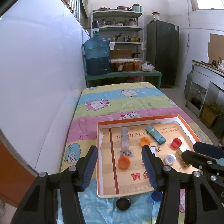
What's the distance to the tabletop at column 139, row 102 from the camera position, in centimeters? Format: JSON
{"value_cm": 50.6}
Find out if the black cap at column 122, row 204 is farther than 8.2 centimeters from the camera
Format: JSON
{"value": true}
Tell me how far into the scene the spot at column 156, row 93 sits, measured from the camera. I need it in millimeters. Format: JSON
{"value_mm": 586}
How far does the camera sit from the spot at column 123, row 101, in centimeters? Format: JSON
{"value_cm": 52.3}
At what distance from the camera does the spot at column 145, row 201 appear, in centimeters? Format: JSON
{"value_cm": 15.3}
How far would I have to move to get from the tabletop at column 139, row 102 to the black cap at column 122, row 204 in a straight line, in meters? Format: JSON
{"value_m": 0.439}
